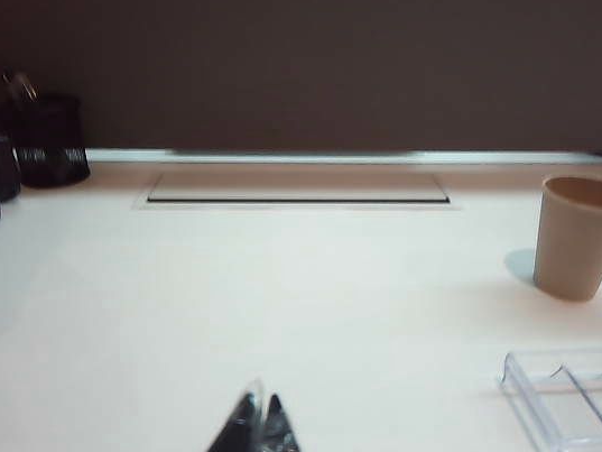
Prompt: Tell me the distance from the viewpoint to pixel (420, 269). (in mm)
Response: 483 mm

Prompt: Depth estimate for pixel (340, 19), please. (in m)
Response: 0.626 m

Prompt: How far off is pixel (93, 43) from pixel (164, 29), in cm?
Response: 9.0 cm

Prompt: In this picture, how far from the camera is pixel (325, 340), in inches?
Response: 15.5 in

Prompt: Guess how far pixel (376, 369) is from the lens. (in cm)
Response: 36.6 cm

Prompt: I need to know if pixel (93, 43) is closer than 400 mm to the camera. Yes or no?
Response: No

